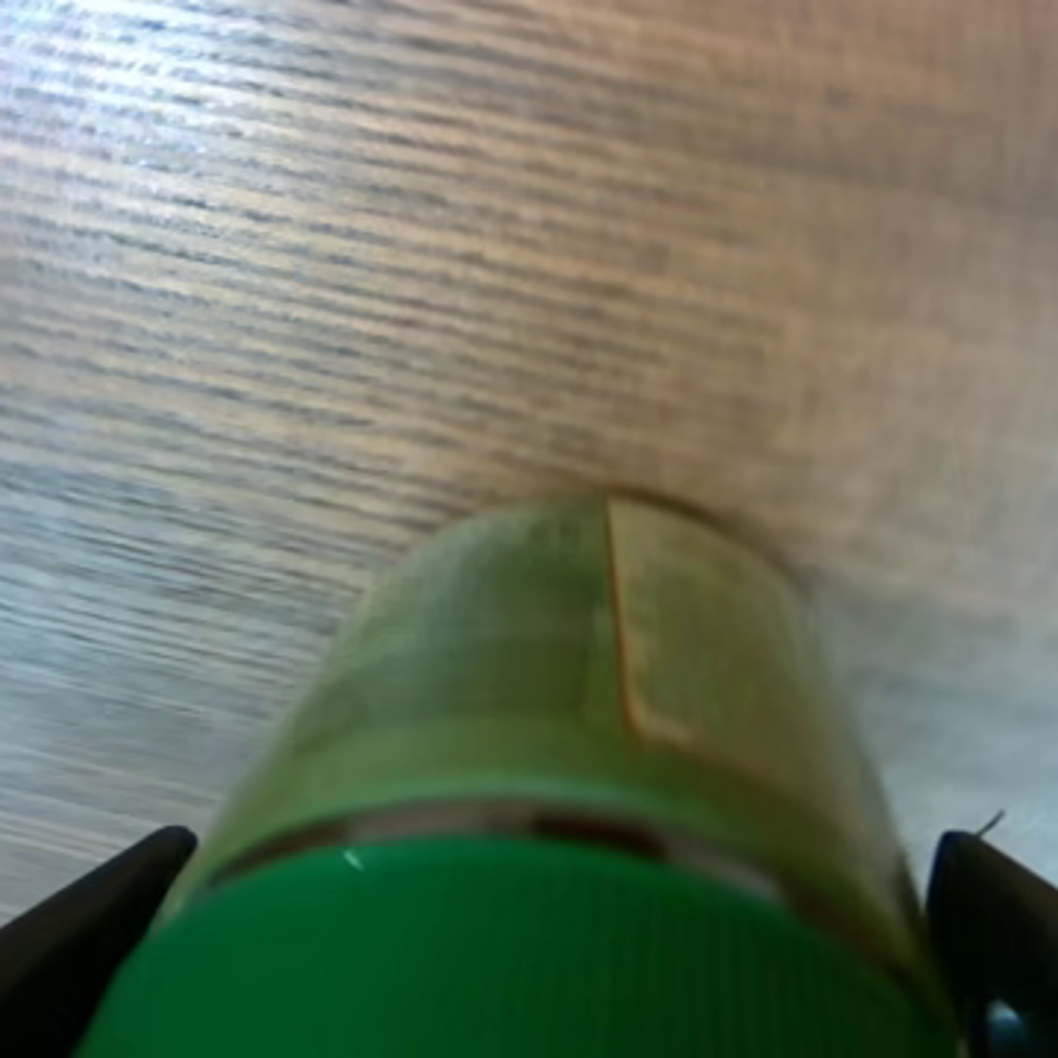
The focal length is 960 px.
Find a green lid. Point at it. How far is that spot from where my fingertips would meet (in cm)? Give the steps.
Where the fingertips would meet: at (564, 876), depth ≈ 9.5 cm
Green lid: at (448, 944), depth ≈ 5.5 cm
Ahead = object depth - fingertip depth = 5.5 - 9.5 = -4.0 cm
Right of the fingertips ≈ -0.7 cm
Down from the fingertips ≈ -1.1 cm
Distance = √(ahead² + right² + down²) = √((-4.0)² + (-0.7)² + (-1.1)²) = 4.2 cm
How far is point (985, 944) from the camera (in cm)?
8.0
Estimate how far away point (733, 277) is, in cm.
10.5
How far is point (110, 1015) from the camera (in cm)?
6.5
